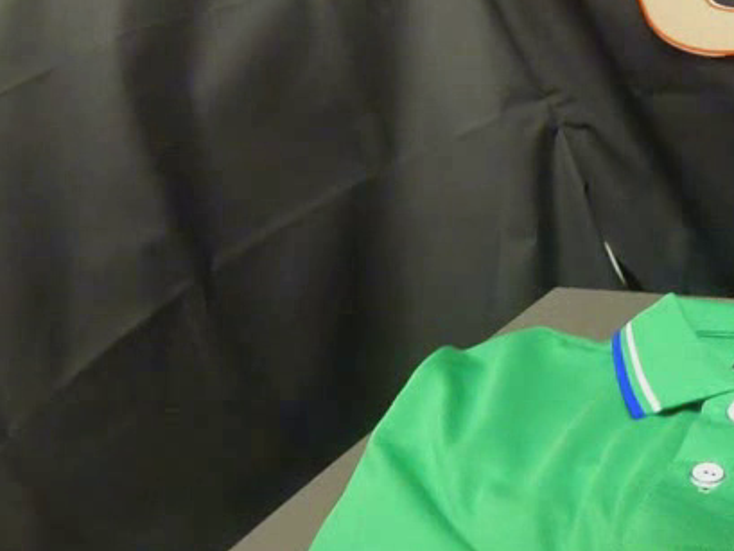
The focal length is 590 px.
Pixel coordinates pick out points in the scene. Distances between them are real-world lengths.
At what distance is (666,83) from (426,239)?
0.506 meters

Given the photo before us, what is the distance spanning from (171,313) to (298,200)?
0.278 metres

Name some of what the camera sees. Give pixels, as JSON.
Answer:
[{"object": "green polo shirt", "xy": [690, 526]}]

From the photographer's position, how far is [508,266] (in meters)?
1.098

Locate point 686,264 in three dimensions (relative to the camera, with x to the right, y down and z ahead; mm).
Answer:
(619, -34, 1032)

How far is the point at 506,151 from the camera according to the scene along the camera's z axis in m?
1.068

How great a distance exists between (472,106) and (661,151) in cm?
35.6

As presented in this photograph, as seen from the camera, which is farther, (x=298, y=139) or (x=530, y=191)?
(x=530, y=191)

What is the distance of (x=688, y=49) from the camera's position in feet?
2.529

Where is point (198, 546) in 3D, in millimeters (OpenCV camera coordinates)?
(-346, 478, 895)

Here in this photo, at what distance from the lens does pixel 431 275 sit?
41.09 inches

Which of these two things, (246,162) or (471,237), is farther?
(471,237)

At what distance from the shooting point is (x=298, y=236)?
955 millimetres

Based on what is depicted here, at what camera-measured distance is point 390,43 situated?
968 millimetres

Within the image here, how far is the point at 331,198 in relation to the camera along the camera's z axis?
968 mm

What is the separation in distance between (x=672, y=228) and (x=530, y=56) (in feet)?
1.574

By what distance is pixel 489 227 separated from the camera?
3.532 feet
